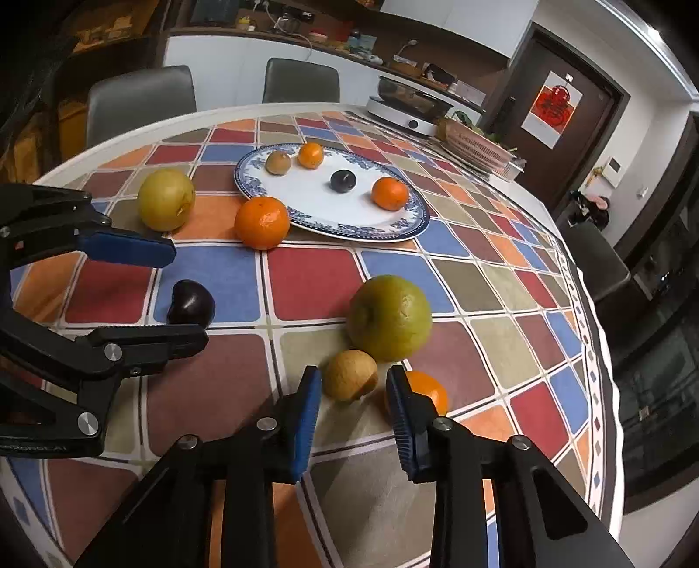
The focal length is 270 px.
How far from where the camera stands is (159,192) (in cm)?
14.0

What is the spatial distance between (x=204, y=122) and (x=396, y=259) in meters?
0.419

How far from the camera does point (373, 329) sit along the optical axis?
0.137 meters

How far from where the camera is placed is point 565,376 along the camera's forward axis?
0.215m

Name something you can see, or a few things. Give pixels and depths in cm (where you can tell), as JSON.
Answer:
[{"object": "big green pear", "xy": [389, 317], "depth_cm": 13.3}, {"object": "small brown kiwi", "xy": [350, 375], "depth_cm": 12.5}, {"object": "small orange", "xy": [430, 393]}]

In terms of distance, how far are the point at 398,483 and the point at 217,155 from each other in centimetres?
36.9

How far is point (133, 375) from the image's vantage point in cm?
7.2

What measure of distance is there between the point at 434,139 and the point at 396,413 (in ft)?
3.185

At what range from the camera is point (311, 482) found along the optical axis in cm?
10.4

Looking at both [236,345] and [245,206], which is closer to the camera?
[236,345]

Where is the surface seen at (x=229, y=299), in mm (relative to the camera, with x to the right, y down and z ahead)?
(-76, -1, 153)

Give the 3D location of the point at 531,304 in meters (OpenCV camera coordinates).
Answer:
(0.214, 0.004, 0.274)

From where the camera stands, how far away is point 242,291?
0.161 meters

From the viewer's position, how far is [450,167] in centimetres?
55.9

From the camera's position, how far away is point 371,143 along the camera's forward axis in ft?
1.565

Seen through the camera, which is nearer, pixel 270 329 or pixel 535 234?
pixel 270 329

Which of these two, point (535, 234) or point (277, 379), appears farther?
point (535, 234)

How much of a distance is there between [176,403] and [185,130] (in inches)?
16.53
